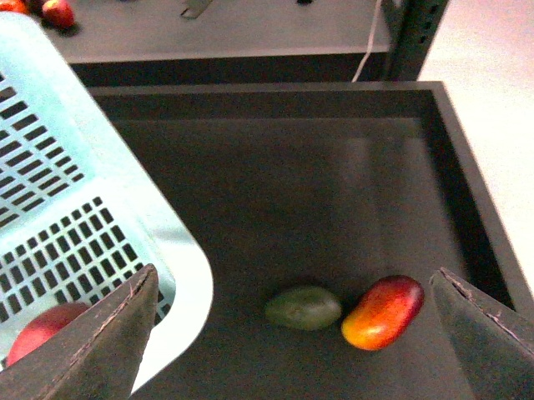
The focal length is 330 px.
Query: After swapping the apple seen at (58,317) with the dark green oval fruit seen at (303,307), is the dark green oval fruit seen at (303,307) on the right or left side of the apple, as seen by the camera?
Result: left
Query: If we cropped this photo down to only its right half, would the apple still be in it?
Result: no
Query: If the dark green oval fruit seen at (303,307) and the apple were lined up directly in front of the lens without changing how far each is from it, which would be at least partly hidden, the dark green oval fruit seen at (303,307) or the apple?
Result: the dark green oval fruit
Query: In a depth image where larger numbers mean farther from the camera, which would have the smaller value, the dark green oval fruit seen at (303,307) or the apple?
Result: the apple
